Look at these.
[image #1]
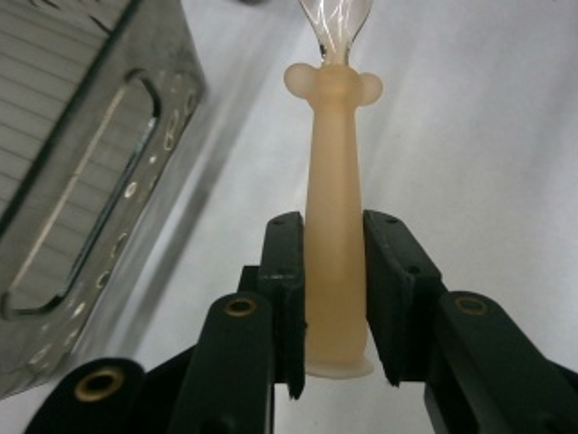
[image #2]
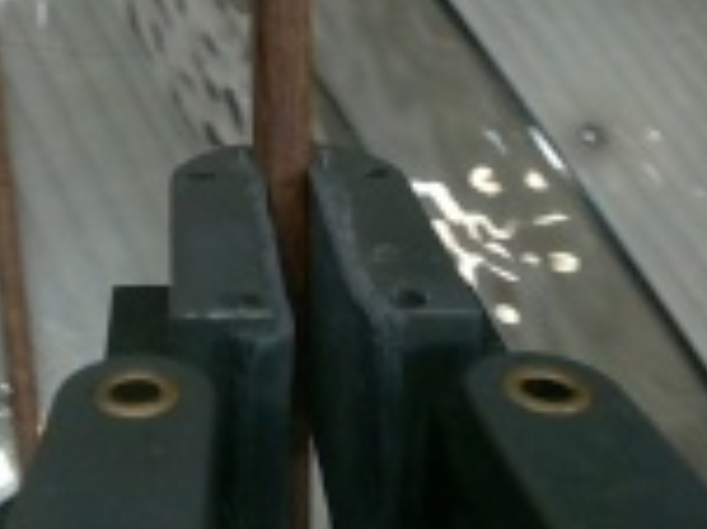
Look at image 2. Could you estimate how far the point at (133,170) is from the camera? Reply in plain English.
Along the camera's viewing axis, the point at (133,170) is 26.1 cm out.
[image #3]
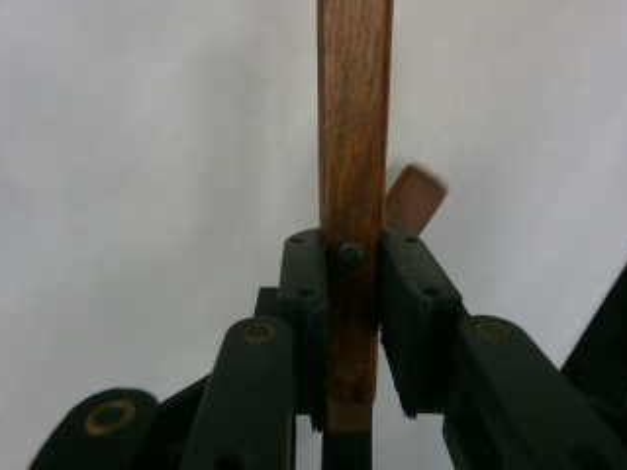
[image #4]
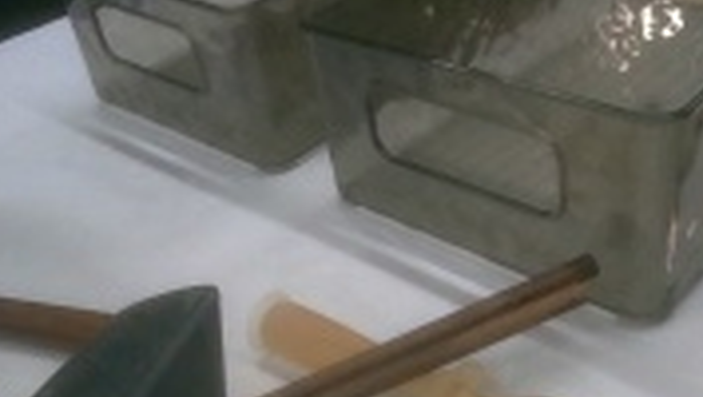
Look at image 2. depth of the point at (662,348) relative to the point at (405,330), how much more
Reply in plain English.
Compared with the point at (405,330), the point at (662,348) is farther from the lens by 12.5 cm.
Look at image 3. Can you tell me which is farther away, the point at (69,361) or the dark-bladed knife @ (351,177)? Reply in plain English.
When the point at (69,361) and the dark-bladed knife @ (351,177) are compared by camera distance, the farther is the point at (69,361).
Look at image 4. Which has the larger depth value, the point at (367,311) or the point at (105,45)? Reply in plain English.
Between the point at (367,311) and the point at (105,45), the one lying at greater depth is the point at (105,45).
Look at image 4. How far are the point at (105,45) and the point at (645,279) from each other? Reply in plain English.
The vector from the point at (105,45) to the point at (645,279) has a length of 29.2 cm.
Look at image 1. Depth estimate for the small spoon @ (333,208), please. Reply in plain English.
The small spoon @ (333,208) lies at roughly 8.2 cm from the camera.
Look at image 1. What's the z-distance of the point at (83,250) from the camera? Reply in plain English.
The photo places the point at (83,250) at a depth of 14.1 cm.
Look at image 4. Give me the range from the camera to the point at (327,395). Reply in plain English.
The point at (327,395) appears at a camera distance of 24.2 cm.
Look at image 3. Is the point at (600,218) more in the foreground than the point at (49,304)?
No
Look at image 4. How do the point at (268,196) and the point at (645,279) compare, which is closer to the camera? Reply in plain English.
Of the point at (268,196) and the point at (645,279), the shallower in depth is the point at (645,279).
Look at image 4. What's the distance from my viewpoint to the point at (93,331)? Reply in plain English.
The camera depth at the point at (93,331) is 30.1 cm.
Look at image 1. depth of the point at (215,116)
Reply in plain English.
Seen from the camera, the point at (215,116) lies at a depth of 18.6 cm.
